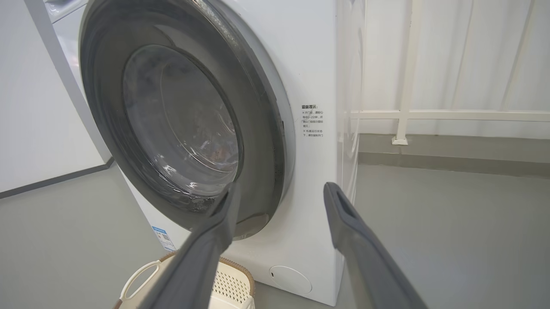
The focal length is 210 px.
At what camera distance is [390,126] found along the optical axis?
40.36 inches

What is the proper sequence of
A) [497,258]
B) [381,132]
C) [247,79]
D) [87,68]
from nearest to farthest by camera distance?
1. [247,79]
2. [87,68]
3. [497,258]
4. [381,132]

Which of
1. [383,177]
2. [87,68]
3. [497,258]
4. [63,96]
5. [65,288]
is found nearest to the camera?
[87,68]

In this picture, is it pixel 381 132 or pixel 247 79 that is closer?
pixel 247 79

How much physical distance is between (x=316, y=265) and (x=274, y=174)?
23.9 cm

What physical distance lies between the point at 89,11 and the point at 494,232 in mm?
1046

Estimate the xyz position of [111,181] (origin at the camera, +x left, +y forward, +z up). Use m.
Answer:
(0.939, 1.209, -0.164)

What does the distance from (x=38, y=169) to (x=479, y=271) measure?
212.4 cm

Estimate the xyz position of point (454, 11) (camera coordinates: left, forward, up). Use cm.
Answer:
(-67.2, 73.9, 52.4)

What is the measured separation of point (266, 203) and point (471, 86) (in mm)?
1021

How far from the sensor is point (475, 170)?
0.843 m

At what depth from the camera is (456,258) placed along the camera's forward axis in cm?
53.0

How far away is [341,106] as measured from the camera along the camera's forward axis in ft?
0.900

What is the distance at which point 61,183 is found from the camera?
130.0 cm

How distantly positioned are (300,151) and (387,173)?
0.748 m

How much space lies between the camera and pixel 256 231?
1.213 ft

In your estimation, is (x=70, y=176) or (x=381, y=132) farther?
(x=70, y=176)

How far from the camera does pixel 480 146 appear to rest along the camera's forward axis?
2.932ft

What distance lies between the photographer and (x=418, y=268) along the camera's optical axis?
0.524 m

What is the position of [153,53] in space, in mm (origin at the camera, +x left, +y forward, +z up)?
(202, 353, 170)

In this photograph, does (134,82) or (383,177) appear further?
(383,177)

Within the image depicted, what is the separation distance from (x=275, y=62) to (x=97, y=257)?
90.4 centimetres

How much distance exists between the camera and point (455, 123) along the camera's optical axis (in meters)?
0.965
